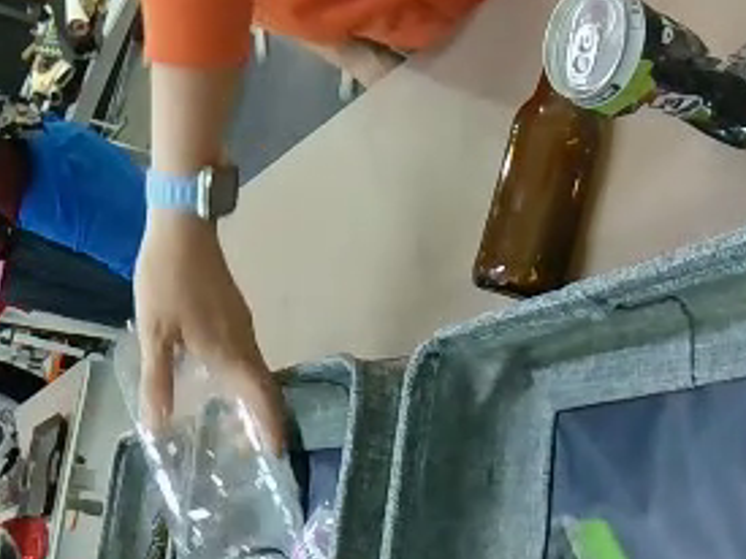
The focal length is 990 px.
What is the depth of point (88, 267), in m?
2.624
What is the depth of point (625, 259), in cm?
52.9
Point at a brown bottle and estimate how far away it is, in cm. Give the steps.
Location: (546, 177)
Opposite edges: (497, 178), (586, 202)
Apparent size = √((586 - 497)² + (202 - 178)²) = 92 px
Real size ≈ 5.6 cm
Distance = focal length × real size / apparent size = 990 × 5.6 / 92 = 60.3 cm
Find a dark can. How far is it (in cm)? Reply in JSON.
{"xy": [619, 58], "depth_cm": 38.7}
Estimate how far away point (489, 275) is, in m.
0.573
